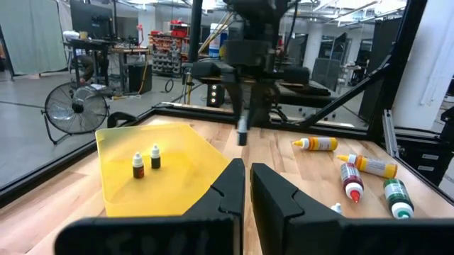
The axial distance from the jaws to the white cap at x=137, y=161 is 299 millimeters.
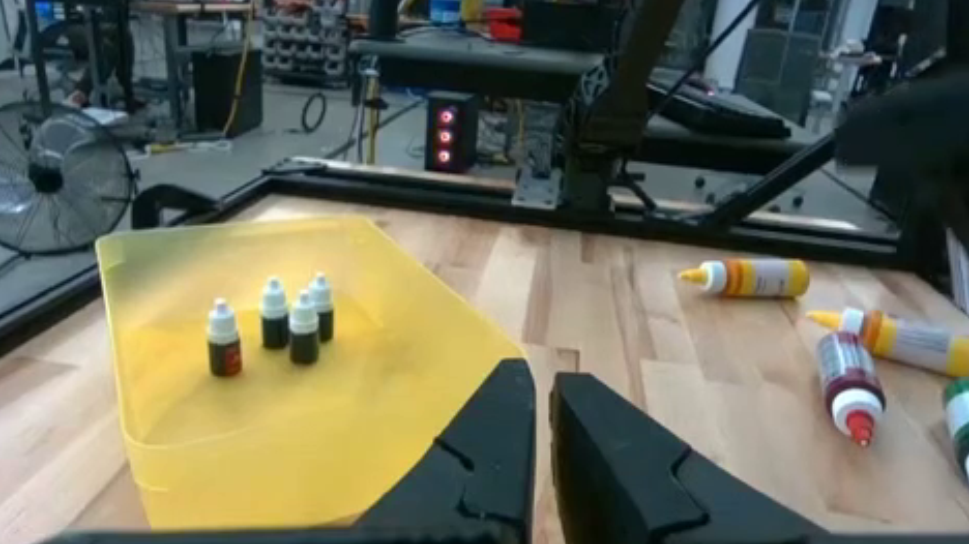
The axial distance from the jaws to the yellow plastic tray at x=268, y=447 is 163 millimeters.
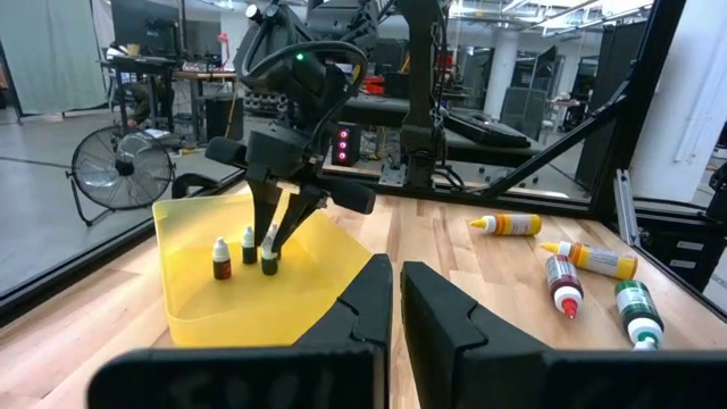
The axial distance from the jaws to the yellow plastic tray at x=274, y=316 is 160 millimeters.
